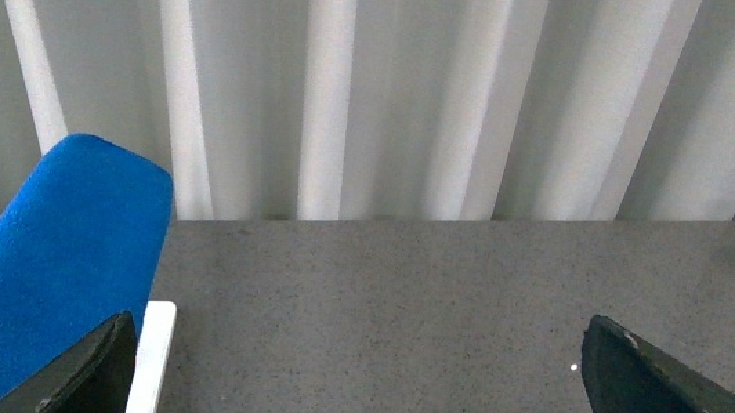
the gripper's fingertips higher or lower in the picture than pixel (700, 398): Higher.
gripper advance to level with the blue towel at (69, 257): 192 mm.
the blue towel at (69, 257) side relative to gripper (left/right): Left.
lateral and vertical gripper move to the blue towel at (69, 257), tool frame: 147 mm to the left and 110 mm down.
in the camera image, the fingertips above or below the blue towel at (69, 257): Below.
